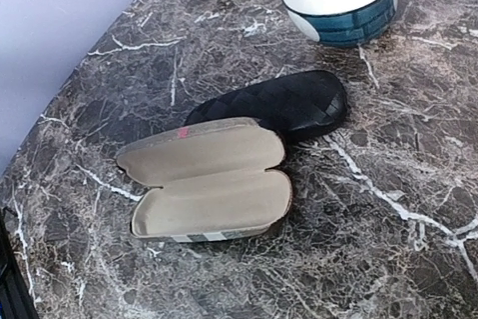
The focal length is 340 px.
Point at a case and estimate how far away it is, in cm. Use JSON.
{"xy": [215, 192], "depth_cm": 31.9}
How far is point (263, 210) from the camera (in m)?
0.27
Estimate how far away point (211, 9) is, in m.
0.46
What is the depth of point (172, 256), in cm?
31.8
